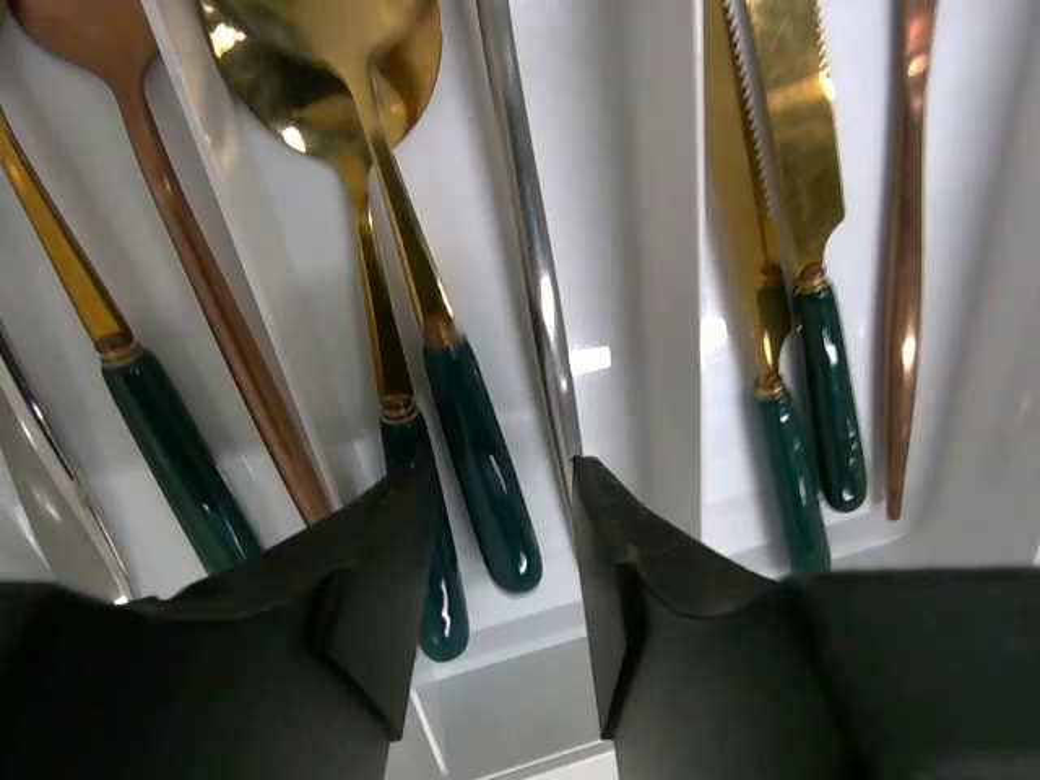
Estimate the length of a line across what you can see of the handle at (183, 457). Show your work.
Physical size ≈ 1.3 cm
Endpoints: (153, 474), (207, 445)
Size in pixels = √((207 − 153)² + (474 − 445)²) = 61 px
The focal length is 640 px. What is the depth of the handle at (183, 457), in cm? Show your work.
Distance = focal length × physical size ÷ size in pixels = 640 × 1.3 ÷ 61 = 13.6 cm
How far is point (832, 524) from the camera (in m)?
0.21
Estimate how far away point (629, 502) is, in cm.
10.9
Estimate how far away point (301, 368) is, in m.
0.14
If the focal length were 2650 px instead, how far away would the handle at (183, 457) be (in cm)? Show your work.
Distance = focal length × physical size ÷ size in pixels = 2650 × 1.3 ÷ 61 = 56.5 cm
